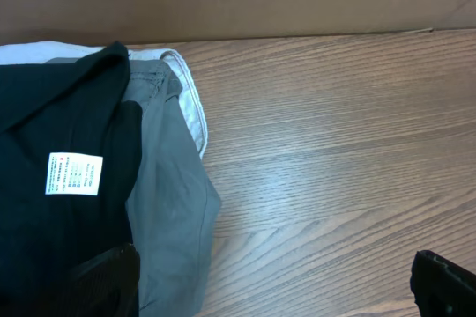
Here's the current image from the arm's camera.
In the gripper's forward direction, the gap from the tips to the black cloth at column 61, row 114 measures 0.120 m.
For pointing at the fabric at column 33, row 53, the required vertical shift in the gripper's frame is up.
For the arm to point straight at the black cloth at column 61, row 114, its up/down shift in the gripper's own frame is 0.013 m up.
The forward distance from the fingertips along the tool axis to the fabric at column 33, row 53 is 0.220 m.
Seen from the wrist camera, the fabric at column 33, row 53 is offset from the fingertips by 0.235 m to the left.
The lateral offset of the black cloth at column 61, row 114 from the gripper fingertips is 0.150 m to the left.
